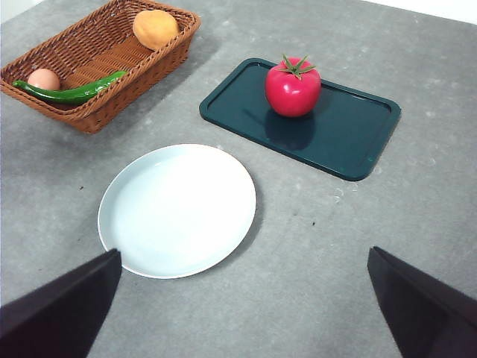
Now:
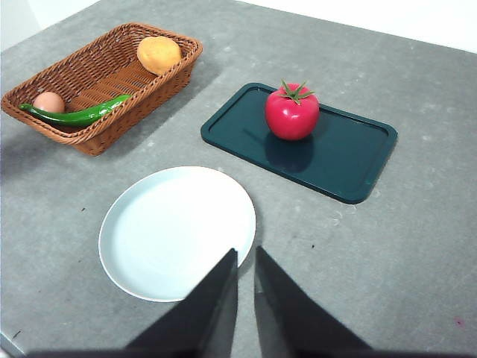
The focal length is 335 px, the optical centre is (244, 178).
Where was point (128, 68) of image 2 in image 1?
[124, 44]
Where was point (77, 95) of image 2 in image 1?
[72, 72]
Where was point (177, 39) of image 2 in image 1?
[174, 13]
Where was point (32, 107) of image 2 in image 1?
[26, 84]
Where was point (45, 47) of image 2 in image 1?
[38, 23]
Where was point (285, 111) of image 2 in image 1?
[285, 86]
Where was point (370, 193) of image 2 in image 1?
[372, 170]
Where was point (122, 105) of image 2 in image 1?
[118, 81]
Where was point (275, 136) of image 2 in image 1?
[275, 112]
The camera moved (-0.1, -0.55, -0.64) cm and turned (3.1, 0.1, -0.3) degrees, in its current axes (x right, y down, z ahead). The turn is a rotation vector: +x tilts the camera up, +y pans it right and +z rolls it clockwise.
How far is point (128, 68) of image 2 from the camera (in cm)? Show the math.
Match in image 1: (124, 44)
Lens distortion: small
Without the rotation = (124, 44) rotated by (-3.1, -0.1, 0.3) degrees = (126, 64)
Disparity in y = 64 - 68 = -4 px, too small to triangulate
Estimated depth ≈ 64.1 cm
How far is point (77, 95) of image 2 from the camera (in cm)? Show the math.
Match in image 1: (72, 72)
Lens distortion: small
Without the rotation = (72, 72) rotated by (-3.1, -0.1, 0.3) degrees = (74, 91)
Disparity in y = 91 - 95 = -4 px, too small to triangulate
Estimated depth ≈ 59.2 cm
